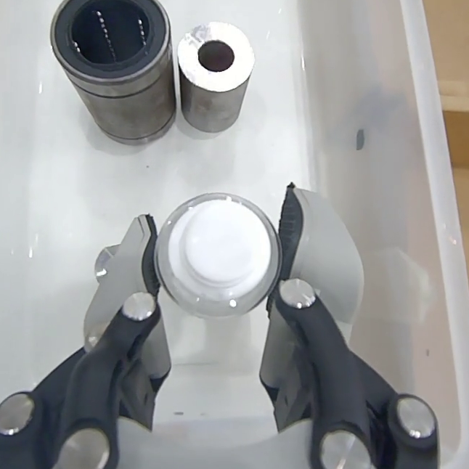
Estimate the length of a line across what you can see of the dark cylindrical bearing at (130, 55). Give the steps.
True span ≈ 4.7 cm
Endpoints: (76, 88), (169, 32)
Span in pixels = sqrt((169 - 76)^2 + (88 - 32)^2) = 109 px
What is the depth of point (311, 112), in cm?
22.7
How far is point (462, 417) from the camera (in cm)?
11.0
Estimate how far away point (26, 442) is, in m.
0.064
